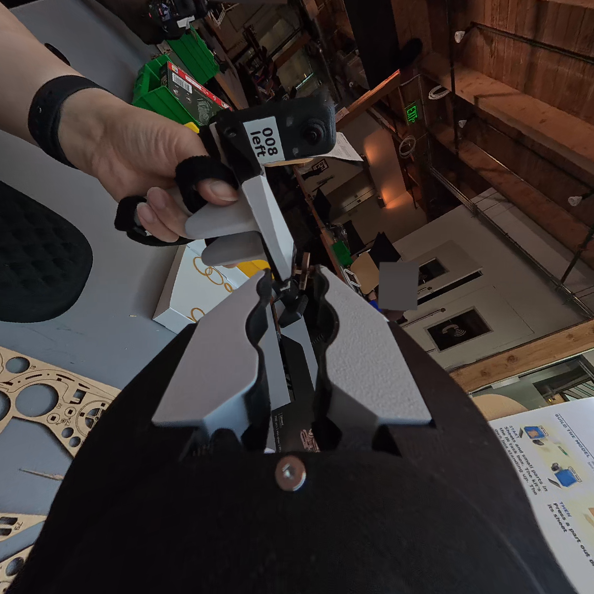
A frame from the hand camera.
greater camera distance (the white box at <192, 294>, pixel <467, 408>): The white box at <192, 294>
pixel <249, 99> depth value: 415.3 centimeters
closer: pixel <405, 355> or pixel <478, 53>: Pixel <405, 355>
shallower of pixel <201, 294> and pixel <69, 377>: Pixel <69, 377>
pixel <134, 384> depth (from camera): 7.2 centimeters
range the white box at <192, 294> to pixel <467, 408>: 40.1 centimeters
